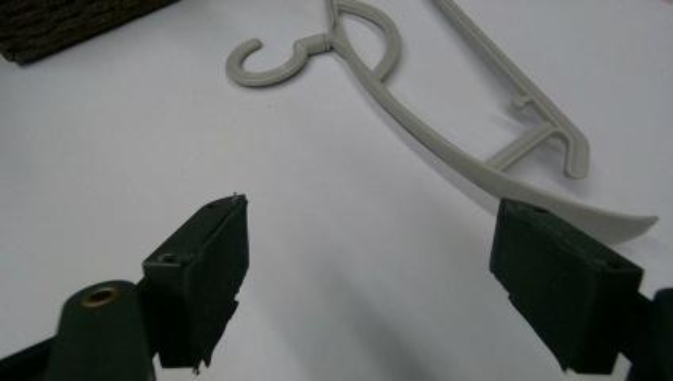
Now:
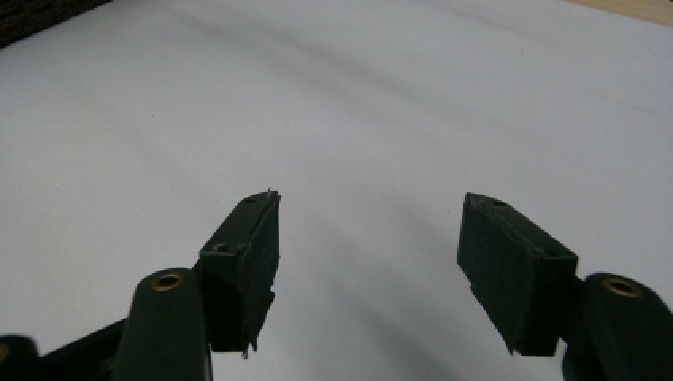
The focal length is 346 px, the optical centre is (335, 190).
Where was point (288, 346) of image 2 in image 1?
[423, 360]
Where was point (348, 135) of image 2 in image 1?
[470, 147]
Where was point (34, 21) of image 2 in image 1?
[151, 0]
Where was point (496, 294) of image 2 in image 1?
on the gripper
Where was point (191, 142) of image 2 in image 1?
[308, 136]
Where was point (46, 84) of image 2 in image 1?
[163, 64]
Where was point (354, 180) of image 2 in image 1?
[480, 195]
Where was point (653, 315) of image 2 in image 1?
on the gripper
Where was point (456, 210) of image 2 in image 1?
hidden
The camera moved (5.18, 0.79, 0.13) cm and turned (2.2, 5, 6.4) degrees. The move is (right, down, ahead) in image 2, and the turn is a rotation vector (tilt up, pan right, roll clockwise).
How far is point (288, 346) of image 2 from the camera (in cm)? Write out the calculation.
Match in image 1: (423, 360)
Lens distortion: small
Corrected for the turn = (423, 360) rotated by (-2.2, -5, -6.4) degrees = (412, 364)
Parallax in x = 412 - 288 = 124 px
Pixels from centre = 412 - 335 = 77 px
Depth = (focal length * move right - pixels from centre * move ahead) / parallax = (346 * 5.18 - 77 * 0.13) / 124 = (1792.28 - 10.01) / 124 = 1782.27 / 124 = 14.4 cm
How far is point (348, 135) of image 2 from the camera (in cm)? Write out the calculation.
Match in image 1: (470, 147)
Lens distortion: small
Corrected for the turn = (470, 147) rotated by (-2.2, -5, -6.4) degrees = (431, 149)
Parallax in x = 431 - 348 = 83 px
Pixels from centre = 431 - 335 = 96 px
Depth = (focal length * move right - pixels from centre * move ahead) / parallax = (346 * 5.18 - 96 * 0.13) / 83 = (1792.28 - 12.48) / 83 = 1779.8 / 83 = 21.4 cm
